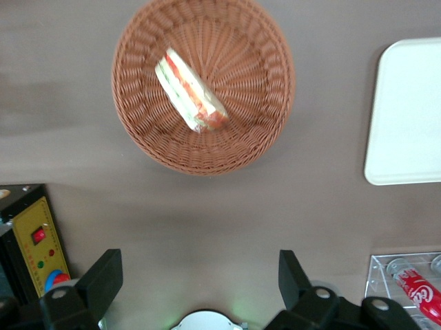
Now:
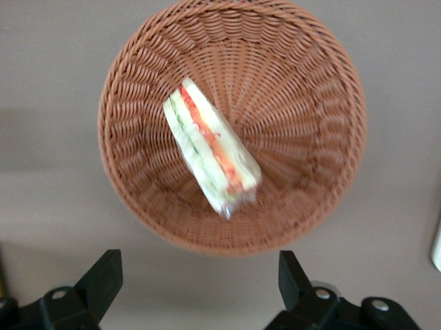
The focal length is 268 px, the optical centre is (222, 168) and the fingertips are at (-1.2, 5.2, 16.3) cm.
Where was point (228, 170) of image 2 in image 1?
[198, 104]
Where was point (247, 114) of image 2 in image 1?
[214, 71]
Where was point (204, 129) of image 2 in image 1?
[182, 81]
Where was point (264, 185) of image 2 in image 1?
[232, 123]
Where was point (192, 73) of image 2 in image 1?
[172, 44]
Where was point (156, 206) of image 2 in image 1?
[157, 143]
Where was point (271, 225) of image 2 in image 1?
[238, 151]
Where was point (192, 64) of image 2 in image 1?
[172, 38]
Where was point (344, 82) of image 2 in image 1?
[275, 43]
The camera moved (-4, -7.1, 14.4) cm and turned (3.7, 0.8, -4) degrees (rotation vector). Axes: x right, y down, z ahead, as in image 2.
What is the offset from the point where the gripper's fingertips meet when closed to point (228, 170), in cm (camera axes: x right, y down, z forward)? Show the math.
Match in image 1: (198, 104)
Lens distortion: small
Corrected for the turn = (198, 104) rotated by (-3.7, -0.8, 4) degrees = (198, 120)
Disparity in y = 120 - 170 = -50 px
Pixels from centre = 120 - 168 = -48 px
Depth = (focal length · move down - pixels from centre · move ahead) / disparity = (268 · (-7.1) - (-48) · 14.4) / (-50) = (-1902.8 - (-691.2)) / (-50) = -1211.6 / (-50) = 24.2 cm
Right of the camera = (x - centre x) · depth / focal length = (228 - 222) · 24.2 / 268 = 0.5 cm
Down from the camera = (y - centre y) · depth / focal length = (170 - 168) · 24.2 / 268 = 0.2 cm
From the fingertips = (right, down, depth) - fingertips = (0.5, 0.2, 24.2) - (-1.2, 5.2, 16.3) = (1.7, -5.0, 7.9) cm
Between the fingers? no
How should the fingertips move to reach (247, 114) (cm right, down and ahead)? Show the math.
Match in image 1: (214, 71)
Lens distortion: small
Corrected for the turn = (214, 71) rotated by (-3.7, -0.8, 4) degrees = (217, 90)
Disparity in x = 217 - 247 = -30 px
Pixels from centre = 217 - 222 = -5 px
Depth = (focal length · move right - pixels from centre · move ahead) / disparity = (268 · (-4) - (-5) · 14.4) / (-30) = (-1072 - (-72)) / (-30) = -1000 / (-30) = 33.3 cm
Right of the camera = (x - centre x) · depth / focal length = (247 - 222) · 33.3 / 268 = 3.1 cm
Down from the camera = (y - centre y) · depth / focal length = (114 - 168) · 33.3 / 268 = -6.7 cm
From the fingertips = (right, down, depth) - fingertips = (3.1, -6.7, 33.3) - (-1.2, 5.2, 16.3) = (4.3, -11.9, 17.0) cm
Between the fingers? no
